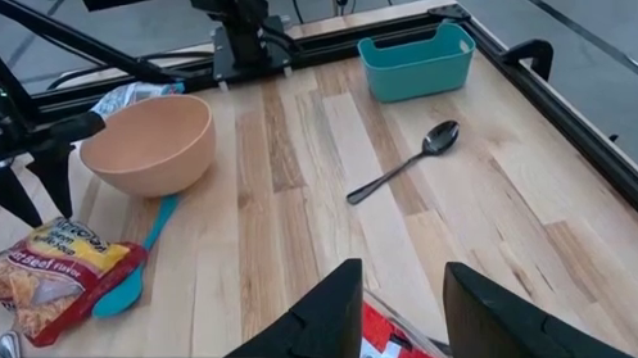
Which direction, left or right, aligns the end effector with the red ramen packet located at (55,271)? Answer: left
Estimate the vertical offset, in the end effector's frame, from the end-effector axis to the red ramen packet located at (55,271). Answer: 13.3 cm down
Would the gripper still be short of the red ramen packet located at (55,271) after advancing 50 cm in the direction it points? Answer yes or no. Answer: no
